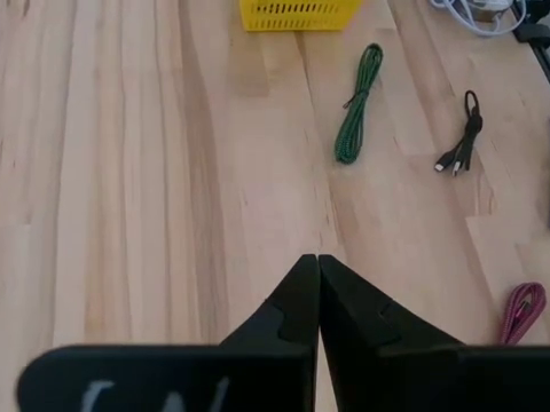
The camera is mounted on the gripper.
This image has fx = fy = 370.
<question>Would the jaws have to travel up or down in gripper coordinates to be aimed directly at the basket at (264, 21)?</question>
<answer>In the gripper's own frame, the vertical direction toward the basket at (264, 21) is up.</answer>
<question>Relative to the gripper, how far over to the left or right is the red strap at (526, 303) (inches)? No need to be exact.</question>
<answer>To line the gripper up with the red strap at (526, 303), it needs to move 9 in right.</answer>
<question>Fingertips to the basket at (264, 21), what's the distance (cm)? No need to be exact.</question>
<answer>Right now, the basket at (264, 21) is 41 cm from the gripper tips.</answer>
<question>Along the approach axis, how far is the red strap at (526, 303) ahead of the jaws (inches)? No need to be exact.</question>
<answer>For the fingertips to be even with the red strap at (526, 303), the arm must advance 8 in.</answer>
